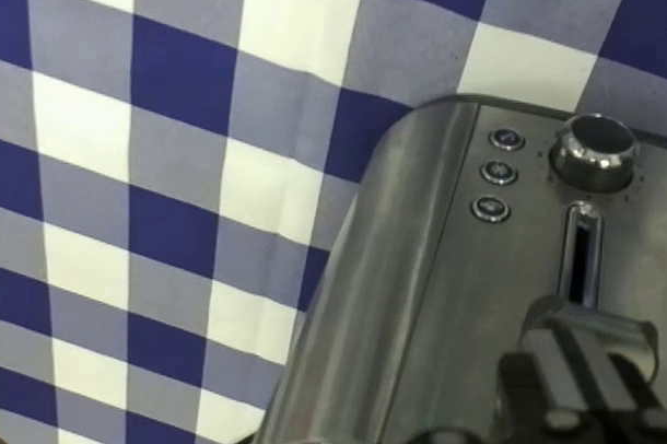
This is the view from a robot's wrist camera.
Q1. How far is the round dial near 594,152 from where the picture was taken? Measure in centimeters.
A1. 24.3 cm

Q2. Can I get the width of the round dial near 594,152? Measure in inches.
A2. 1.0 in

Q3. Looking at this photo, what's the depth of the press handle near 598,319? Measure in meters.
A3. 0.177 m

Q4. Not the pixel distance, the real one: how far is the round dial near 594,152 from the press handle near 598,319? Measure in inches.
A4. 3.3 in

